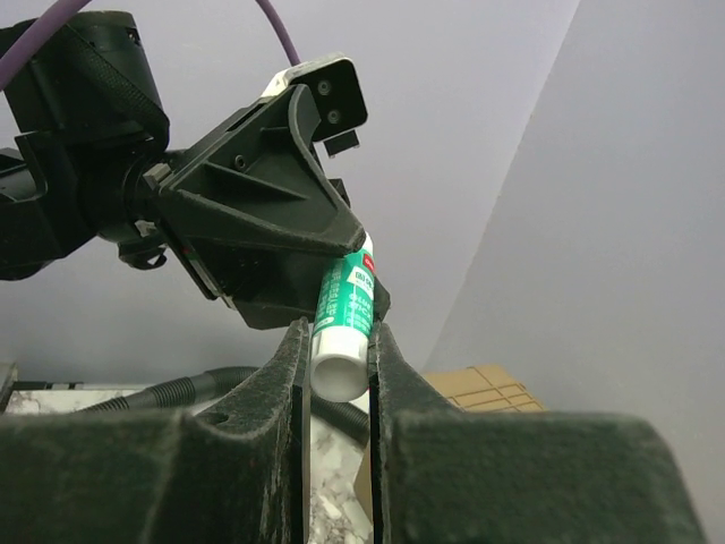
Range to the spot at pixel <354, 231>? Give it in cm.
15.2 centimeters
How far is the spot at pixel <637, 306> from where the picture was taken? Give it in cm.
59.1 centimeters
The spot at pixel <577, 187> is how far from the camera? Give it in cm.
68.4 centimeters
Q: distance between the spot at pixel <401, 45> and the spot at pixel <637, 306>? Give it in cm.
48.9 centimeters
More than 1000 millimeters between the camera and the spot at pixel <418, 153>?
Nope
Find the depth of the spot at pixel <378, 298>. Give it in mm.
165 millimeters
